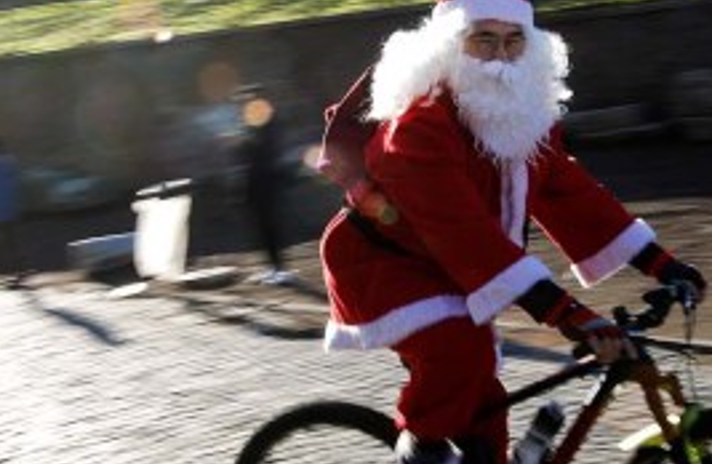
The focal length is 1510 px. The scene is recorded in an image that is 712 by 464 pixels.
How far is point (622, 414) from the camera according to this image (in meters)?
6.57

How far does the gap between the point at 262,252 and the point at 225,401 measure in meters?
5.81

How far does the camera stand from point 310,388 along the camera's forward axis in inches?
319

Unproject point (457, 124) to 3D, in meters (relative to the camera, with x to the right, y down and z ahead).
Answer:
(0.25, -0.26, 3.67)

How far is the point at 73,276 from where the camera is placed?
15.1m

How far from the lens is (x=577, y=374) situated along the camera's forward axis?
362cm

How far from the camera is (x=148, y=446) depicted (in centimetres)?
699

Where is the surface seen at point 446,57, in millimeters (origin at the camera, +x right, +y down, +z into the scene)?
(221, -425, 3678)

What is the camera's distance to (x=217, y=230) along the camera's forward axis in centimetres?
1707

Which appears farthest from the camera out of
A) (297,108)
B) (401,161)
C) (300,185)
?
(297,108)

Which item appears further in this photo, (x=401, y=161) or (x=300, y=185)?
(x=300, y=185)

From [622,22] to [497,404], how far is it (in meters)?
17.3

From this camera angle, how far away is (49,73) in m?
23.5

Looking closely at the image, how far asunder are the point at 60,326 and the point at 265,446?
24.9ft

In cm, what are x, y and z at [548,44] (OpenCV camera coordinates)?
(50, -48, 388)

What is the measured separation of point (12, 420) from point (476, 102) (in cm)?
513

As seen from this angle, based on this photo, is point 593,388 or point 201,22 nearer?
point 593,388

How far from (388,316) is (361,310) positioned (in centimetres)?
9

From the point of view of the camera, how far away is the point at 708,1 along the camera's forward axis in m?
20.0

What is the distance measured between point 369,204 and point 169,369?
5.63 meters

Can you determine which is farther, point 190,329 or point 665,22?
point 665,22

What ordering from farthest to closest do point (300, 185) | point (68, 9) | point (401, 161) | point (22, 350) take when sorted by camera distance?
point (68, 9) > point (300, 185) > point (22, 350) > point (401, 161)

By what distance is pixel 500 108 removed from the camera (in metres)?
3.62
